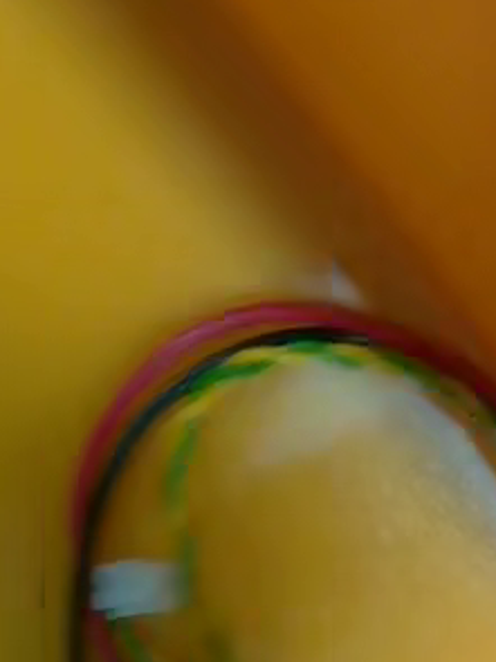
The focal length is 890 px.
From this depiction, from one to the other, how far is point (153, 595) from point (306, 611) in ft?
0.06

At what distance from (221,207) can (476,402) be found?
36 mm

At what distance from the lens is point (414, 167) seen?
9.1 centimetres

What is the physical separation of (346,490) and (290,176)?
0.114ft

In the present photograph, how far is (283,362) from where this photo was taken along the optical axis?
0.09m

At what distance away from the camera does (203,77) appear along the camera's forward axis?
0.275 ft

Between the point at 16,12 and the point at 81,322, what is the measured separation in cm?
3.0

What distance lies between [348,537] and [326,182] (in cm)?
3.9

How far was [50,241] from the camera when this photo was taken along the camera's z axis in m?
0.08

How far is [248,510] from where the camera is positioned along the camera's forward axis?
0.10 metres

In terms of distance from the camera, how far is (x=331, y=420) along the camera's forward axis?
0.10 meters

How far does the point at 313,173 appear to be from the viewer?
8.9 centimetres

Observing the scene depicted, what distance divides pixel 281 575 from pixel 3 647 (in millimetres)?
32

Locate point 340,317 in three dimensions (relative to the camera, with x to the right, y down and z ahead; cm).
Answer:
(0.9, -0.1, 9.3)

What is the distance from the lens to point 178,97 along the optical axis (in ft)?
0.27

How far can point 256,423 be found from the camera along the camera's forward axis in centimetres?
9.4

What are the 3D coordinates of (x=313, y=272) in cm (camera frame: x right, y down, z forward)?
(0.6, -0.6, 9.1)

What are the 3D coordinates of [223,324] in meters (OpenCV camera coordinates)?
(-0.003, -0.001, 0.090)
